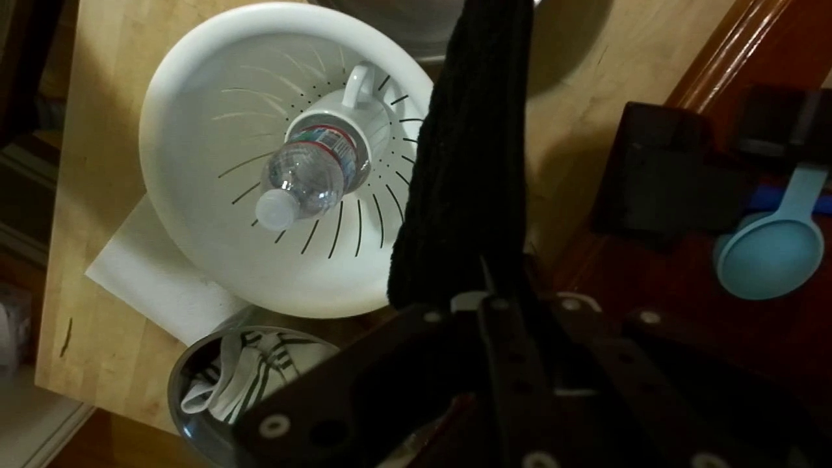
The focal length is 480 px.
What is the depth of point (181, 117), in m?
0.388
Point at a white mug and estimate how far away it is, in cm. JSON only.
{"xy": [351, 103], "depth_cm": 42.1}
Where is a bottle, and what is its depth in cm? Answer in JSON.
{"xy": [316, 169], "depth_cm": 36.0}
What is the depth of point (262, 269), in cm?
45.4
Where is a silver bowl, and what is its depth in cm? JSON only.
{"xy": [417, 21], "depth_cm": 45.0}
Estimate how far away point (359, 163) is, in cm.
41.0
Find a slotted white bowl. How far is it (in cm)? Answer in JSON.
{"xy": [270, 54], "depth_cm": 41.4}
